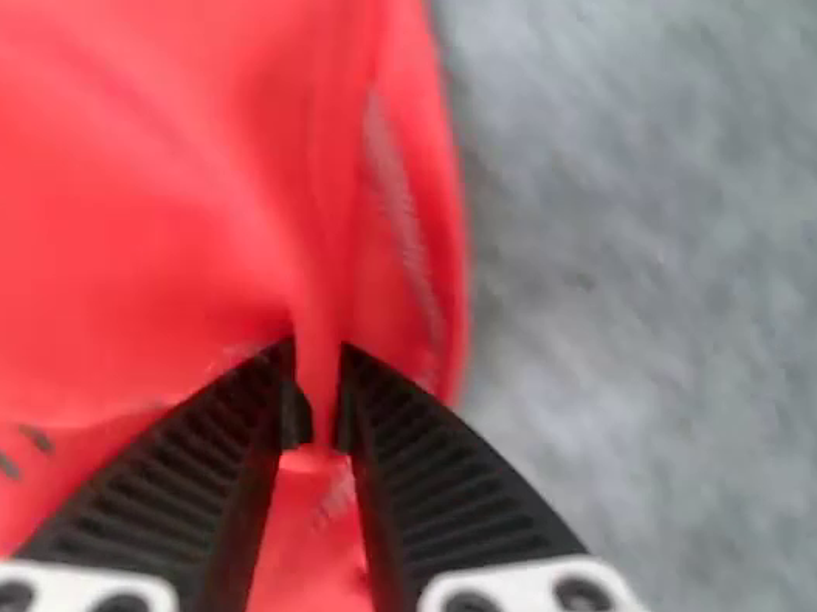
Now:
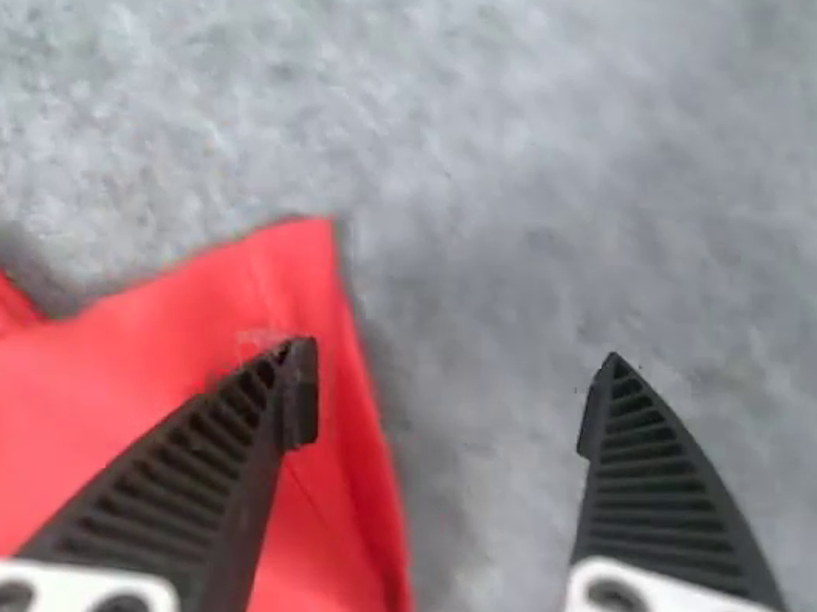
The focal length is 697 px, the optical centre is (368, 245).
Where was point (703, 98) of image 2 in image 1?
out of view
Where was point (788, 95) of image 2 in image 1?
out of view
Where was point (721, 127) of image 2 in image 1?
out of view
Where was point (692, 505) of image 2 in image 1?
on the gripper
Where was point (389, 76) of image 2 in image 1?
out of view
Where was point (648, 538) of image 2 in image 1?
on the gripper
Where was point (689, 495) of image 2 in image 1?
on the gripper
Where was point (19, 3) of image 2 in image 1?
out of view
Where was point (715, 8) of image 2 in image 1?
out of view
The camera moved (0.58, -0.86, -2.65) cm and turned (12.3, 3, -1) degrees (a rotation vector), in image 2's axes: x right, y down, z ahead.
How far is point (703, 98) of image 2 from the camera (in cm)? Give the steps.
In image 1: out of view, so can't triangulate
Estimated depth: about 14.2 cm
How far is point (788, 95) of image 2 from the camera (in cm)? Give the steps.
In image 1: out of view, so can't triangulate
Estimated depth: about 14.2 cm
